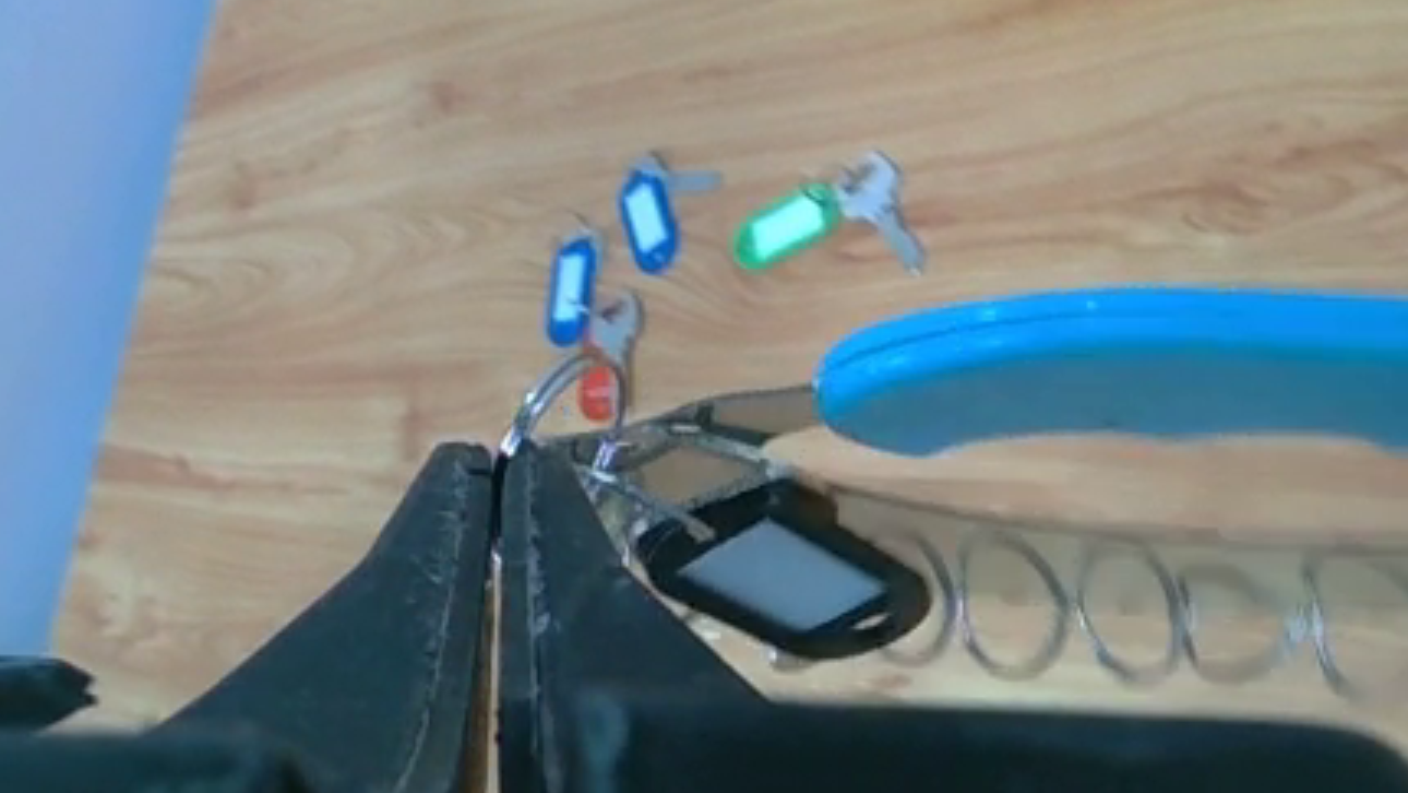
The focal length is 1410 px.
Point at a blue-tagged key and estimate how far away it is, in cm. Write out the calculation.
Pixel: (574, 267)
Opposite edges: (563, 346), (580, 223)
Size in pixels = sqrt((580 - 563)**2 + (346 - 223)**2) = 124 px
Real size ~ 5.5 cm
Depth = focal length * real size / size in pixels = 1410 * 5.5 / 124 = 62.5 cm
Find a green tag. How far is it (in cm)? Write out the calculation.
Pixel: (794, 221)
Opposite edges: (734, 253), (836, 200)
Size in pixels = sqrt((836 - 734)**2 + (253 - 200)**2) = 115 px
Real size ~ 4.5 cm
Depth = focal length * real size / size in pixels = 1410 * 4.5 / 115 = 55.2 cm
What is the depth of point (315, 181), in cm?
80.9
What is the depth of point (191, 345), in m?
0.859
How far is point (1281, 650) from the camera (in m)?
0.373
